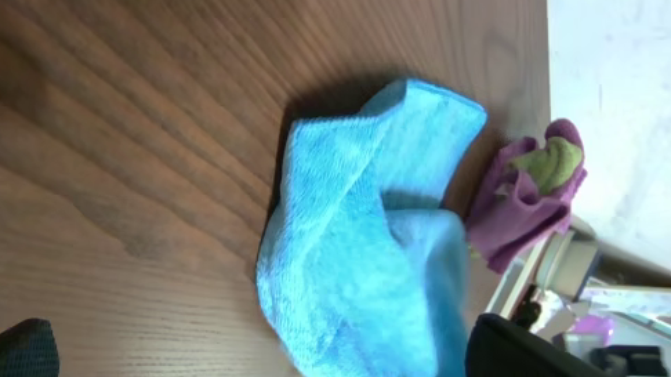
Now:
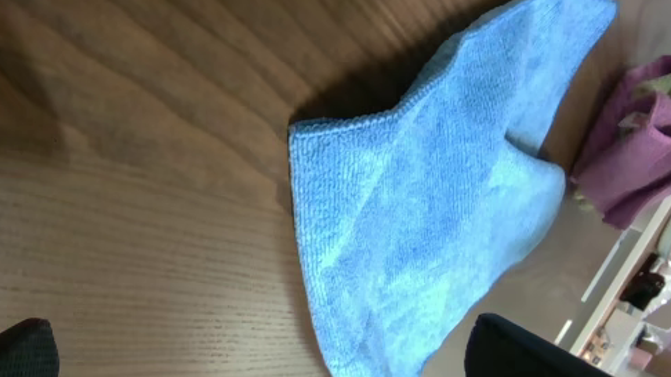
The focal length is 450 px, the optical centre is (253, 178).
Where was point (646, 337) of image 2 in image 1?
hidden
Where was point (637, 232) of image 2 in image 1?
[520, 265]
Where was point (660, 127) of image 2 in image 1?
[522, 197]
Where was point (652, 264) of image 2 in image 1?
[531, 294]
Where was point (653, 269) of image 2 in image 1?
[533, 298]
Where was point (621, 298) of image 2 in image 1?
hidden
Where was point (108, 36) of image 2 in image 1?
[146, 175]
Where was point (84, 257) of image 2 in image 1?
[109, 330]
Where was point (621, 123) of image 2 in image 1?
[496, 191]
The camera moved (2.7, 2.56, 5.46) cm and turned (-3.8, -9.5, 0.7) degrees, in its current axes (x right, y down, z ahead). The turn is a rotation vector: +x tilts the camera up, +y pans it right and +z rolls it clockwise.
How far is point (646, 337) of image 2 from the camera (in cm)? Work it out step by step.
Same point in image 1: hidden, so can't triangulate
Depth by eye ~ 138.5 cm
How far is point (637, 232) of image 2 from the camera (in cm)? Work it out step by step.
Same point in image 1: (520, 265)
Lens distortion: small
With the camera's turn undone = (520, 265) rotated by (3.8, 9.5, -0.7) degrees = (630, 239)
Shift in x = 630 - 637 = -7 px, too small to triangulate
Depth by eye ~ 97.0 cm
